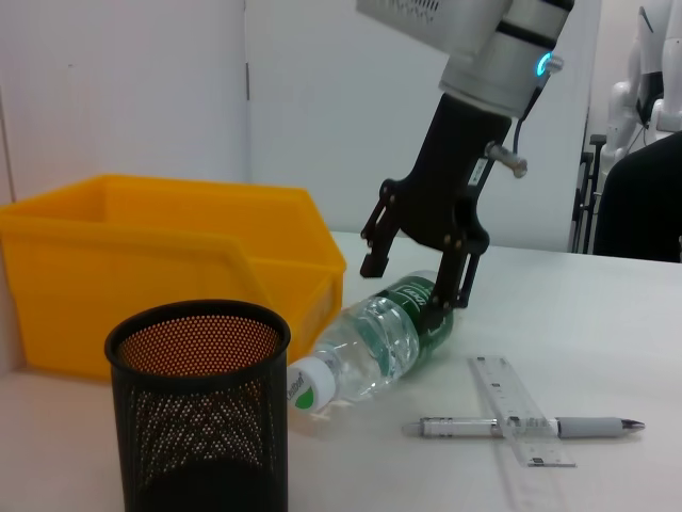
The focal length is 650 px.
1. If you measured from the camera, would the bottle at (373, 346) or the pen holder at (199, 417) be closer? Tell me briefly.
Closer: the pen holder
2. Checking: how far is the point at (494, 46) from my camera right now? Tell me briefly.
Around 35.8 cm.
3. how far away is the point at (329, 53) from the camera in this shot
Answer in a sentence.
The point at (329, 53) sits about 76.7 cm away.
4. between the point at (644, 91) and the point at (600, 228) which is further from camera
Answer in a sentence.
The point at (644, 91) is farther.
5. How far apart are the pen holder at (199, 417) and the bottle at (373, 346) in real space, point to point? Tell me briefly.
Straight line: 17.8 cm.
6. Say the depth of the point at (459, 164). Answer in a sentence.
I'd say 38.7 cm.
